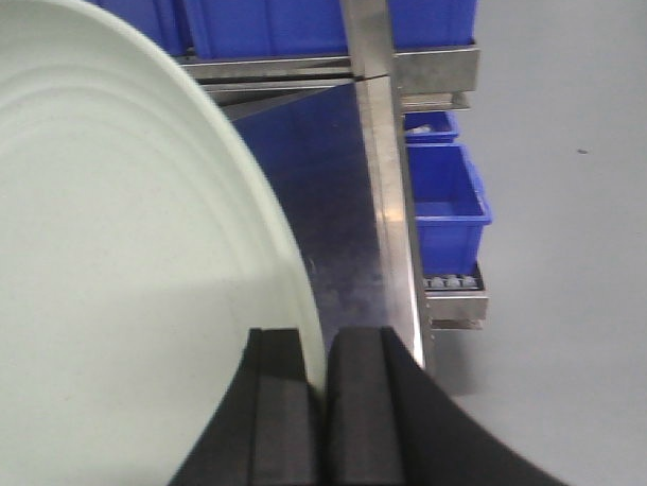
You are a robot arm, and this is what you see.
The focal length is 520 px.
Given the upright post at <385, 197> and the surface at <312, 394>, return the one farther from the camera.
upright post at <385, 197>
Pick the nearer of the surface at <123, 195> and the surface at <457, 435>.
surface at <457, 435>
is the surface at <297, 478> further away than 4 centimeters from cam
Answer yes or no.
yes
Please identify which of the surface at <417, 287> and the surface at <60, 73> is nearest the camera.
surface at <60, 73>
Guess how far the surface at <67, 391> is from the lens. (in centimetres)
16.4
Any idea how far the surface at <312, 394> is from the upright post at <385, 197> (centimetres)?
40.9
